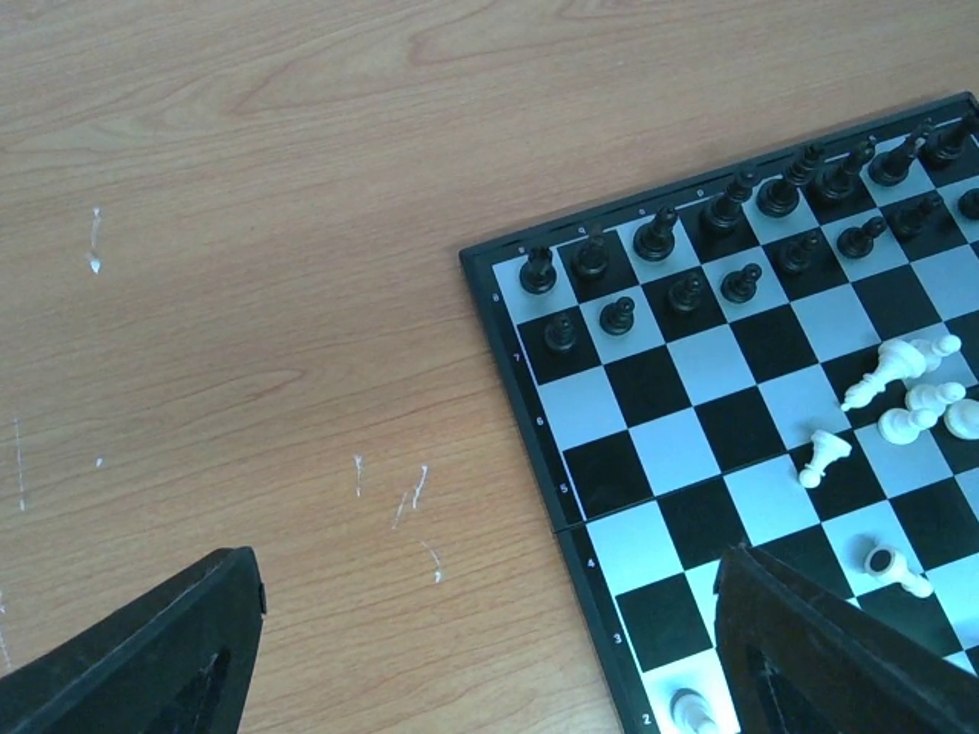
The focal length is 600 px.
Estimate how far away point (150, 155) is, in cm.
33.7
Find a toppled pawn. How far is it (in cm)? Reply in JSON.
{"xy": [854, 243], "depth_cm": 28.0}
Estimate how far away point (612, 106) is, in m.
0.333
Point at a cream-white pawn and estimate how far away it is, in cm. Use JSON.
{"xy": [831, 447], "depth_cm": 25.0}
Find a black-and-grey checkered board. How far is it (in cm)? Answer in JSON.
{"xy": [667, 431], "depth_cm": 26.8}
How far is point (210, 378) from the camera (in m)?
0.300
